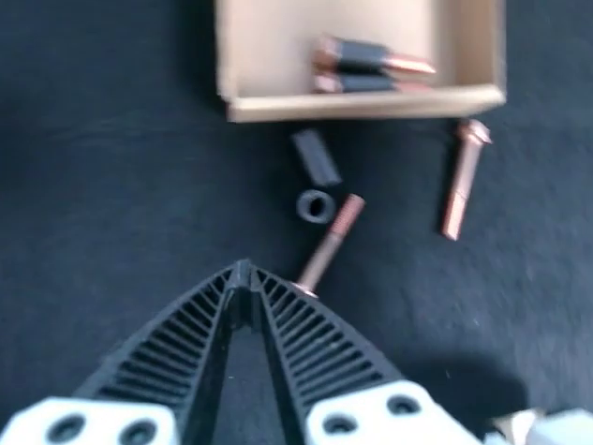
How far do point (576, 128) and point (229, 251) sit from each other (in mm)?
234

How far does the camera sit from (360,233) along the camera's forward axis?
26.1 cm

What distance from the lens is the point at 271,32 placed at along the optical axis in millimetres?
246

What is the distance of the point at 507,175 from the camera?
0.898 ft

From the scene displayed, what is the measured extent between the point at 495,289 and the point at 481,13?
0.165 m

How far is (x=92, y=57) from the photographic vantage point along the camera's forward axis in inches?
9.45

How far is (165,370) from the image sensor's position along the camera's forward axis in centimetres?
8.6

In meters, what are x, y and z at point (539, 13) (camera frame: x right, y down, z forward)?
(0.154, -0.133, 0.273)

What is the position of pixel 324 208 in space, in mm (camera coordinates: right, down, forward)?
(17, -9, 258)

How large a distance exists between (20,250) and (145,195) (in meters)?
0.073

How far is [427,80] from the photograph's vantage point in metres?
0.262

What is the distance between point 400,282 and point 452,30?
15.5 cm

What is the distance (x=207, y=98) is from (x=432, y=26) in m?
0.140

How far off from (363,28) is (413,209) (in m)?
0.112

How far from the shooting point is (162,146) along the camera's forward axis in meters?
0.245

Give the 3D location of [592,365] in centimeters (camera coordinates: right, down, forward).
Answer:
(19.3, 9.4, 28.4)

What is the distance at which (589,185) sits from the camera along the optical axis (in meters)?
0.281

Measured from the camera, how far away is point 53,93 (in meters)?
0.236
